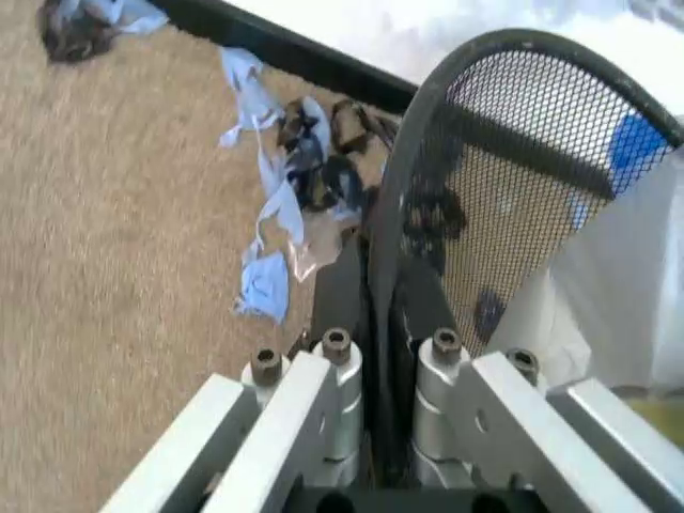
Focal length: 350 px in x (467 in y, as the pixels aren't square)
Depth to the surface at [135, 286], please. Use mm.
355 millimetres.
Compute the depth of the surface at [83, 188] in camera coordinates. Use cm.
35.6 centimetres.
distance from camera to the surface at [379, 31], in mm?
398 millimetres.
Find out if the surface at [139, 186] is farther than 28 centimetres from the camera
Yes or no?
Yes.
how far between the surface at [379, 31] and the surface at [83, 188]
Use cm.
34.5 centimetres.
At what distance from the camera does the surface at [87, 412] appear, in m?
0.320 metres.
